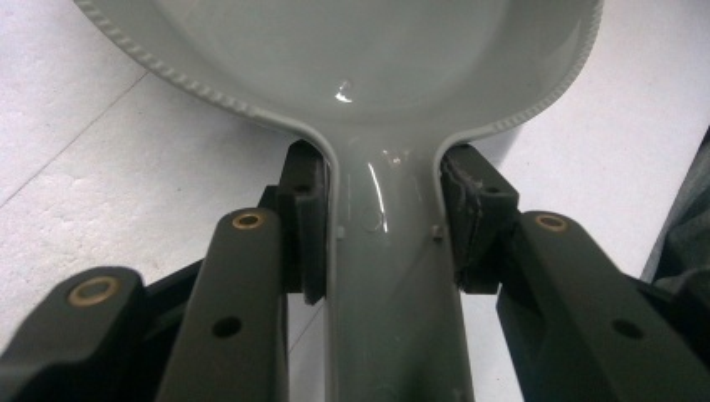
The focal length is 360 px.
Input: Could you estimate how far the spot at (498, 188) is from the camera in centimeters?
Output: Roughly 8.1 cm.
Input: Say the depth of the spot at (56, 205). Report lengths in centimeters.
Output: Roughly 10.6 cm.
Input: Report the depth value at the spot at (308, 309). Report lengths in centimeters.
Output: Roughly 11.8 cm.
